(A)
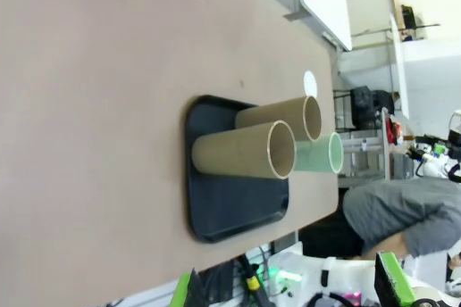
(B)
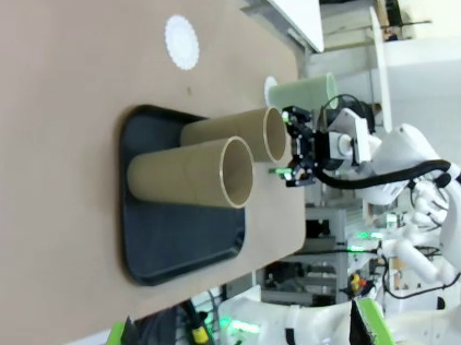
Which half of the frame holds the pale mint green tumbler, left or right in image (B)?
right
